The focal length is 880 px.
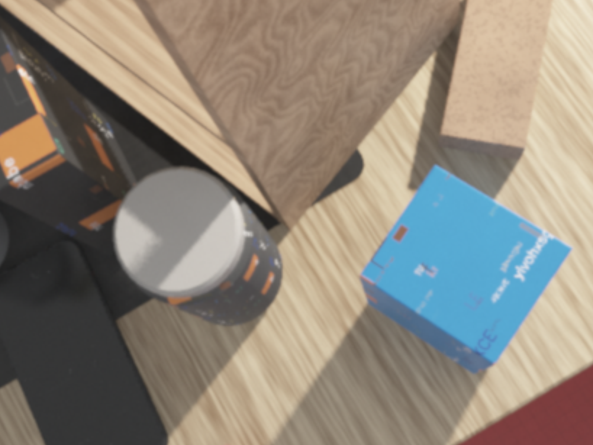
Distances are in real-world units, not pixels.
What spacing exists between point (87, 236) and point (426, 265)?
21.2cm

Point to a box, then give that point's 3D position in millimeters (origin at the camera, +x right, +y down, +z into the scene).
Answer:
(32, 131), at (-126, -44, 412)

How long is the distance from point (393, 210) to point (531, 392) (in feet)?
0.451

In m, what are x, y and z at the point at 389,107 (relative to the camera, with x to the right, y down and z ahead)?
(0.060, -0.075, 0.580)

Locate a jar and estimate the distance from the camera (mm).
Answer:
(197, 247), 424 mm

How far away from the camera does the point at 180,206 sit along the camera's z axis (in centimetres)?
42.9

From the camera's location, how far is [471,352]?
1.426 feet

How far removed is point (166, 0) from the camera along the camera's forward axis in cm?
25.3

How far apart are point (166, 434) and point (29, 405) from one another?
93 millimetres

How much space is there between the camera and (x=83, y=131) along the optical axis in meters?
0.496

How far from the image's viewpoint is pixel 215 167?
1.885ft

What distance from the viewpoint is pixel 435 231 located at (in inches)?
17.20

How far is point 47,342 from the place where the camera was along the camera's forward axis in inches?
22.27

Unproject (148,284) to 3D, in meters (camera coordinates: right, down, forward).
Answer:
(-0.072, 0.030, 0.423)

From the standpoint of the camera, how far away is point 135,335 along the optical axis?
1.870 ft
